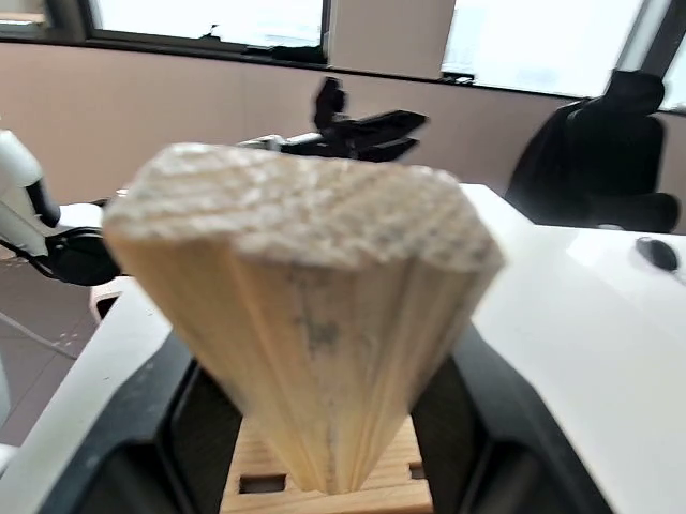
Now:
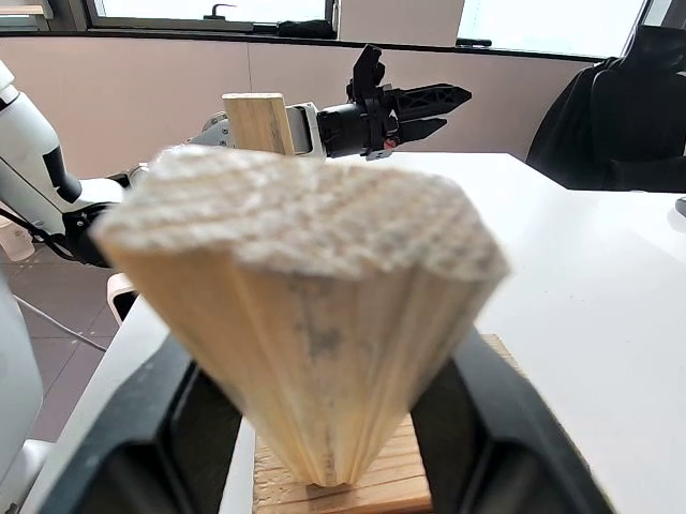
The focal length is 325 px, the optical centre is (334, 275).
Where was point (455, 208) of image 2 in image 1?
on the gripper
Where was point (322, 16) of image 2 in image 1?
[315, 43]
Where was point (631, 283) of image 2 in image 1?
[579, 321]
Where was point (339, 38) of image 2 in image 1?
[331, 64]
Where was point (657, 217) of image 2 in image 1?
[615, 256]
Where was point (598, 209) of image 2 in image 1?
[559, 245]
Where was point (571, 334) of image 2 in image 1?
hidden
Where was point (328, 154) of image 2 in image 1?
hidden
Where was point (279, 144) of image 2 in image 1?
hidden
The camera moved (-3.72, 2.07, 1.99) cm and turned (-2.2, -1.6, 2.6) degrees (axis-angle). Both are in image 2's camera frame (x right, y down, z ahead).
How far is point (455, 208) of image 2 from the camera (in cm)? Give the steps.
In image 1: it moves with the camera, so can't triangulate
Depth by eye: about 5.7 cm
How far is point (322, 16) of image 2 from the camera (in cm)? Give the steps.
In image 1: (315, 43)
Lens distortion: small
With the camera's turn undone = (315, 43) rotated by (2.2, 1.6, -2.6) degrees = (313, 25)
Disparity in x = 313 - 322 = -9 px, too small to triangulate
Depth by eye: about 126.9 cm
